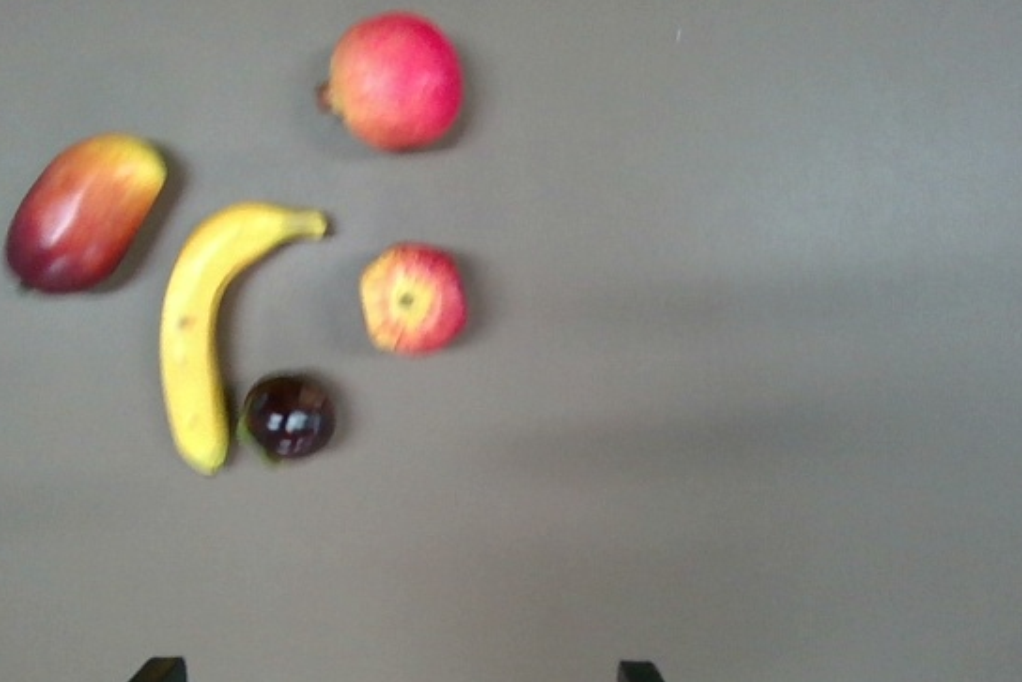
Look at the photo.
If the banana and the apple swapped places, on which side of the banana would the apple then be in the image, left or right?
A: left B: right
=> A
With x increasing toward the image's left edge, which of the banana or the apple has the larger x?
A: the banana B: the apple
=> A
